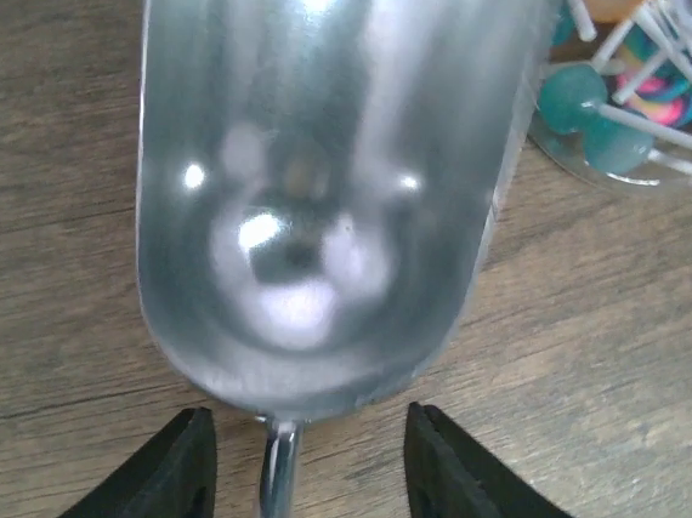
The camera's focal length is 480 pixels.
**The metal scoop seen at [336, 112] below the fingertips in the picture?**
No.

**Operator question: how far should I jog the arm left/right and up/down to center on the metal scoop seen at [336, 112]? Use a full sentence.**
Getting the TCP in line with the metal scoop takes 6 millimetres to the right and 56 millimetres up.

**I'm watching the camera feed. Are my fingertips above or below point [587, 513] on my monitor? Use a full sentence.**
In the shot, the fingertips are above point [587, 513].

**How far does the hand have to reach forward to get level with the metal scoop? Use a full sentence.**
Counting only the direction the gripper points, the metal scoop is ahead of the jaw tips by 47 millimetres.

